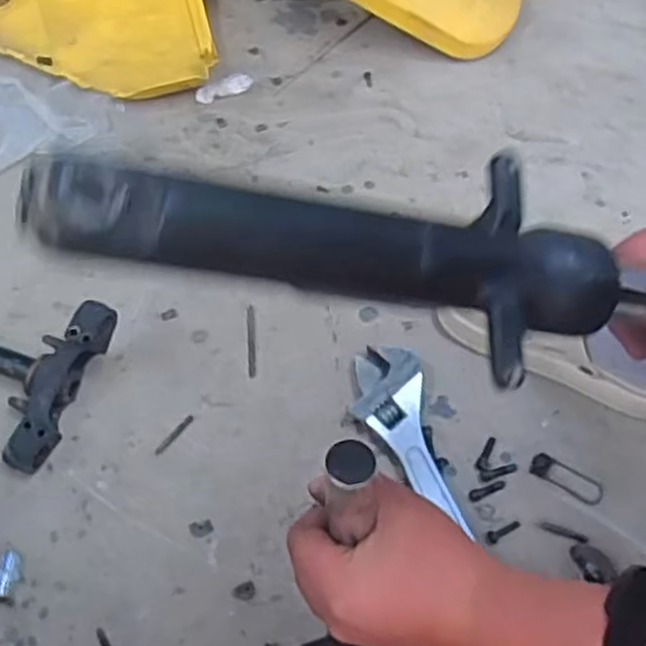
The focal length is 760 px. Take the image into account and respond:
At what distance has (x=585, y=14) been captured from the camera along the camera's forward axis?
1.199 metres

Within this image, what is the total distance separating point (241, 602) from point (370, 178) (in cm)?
54.7

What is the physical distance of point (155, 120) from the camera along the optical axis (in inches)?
41.79

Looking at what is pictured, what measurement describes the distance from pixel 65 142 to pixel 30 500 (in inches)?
19.46

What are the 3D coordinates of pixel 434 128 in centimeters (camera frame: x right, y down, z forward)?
(15.9, -27.8, 105.7)

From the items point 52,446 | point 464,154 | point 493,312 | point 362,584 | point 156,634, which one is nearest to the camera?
point 493,312

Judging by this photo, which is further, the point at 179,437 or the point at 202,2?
the point at 202,2

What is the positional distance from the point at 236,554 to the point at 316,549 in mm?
325

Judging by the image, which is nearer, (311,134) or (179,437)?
(179,437)

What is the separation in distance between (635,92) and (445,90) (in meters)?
0.282

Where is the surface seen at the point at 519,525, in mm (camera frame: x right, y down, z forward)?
(184, 187, 732)

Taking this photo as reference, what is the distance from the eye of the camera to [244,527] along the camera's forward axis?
74.6 cm

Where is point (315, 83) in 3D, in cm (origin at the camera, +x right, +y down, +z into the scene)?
(-1.1, -36.1, 111.2)

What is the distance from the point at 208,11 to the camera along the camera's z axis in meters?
1.228

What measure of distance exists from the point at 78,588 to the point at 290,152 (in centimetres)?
58.9

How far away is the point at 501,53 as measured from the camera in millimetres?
1139

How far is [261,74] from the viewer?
1123 mm

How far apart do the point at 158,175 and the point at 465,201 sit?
31.37 inches

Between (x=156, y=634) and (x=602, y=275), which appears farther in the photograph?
(x=156, y=634)

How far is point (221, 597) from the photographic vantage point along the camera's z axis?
0.715 meters

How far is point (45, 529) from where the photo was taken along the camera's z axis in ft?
2.477

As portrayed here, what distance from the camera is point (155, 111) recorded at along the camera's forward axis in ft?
3.517

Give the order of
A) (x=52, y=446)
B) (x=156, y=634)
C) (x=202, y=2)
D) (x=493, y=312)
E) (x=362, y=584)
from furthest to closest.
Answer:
1. (x=202, y=2)
2. (x=52, y=446)
3. (x=156, y=634)
4. (x=362, y=584)
5. (x=493, y=312)
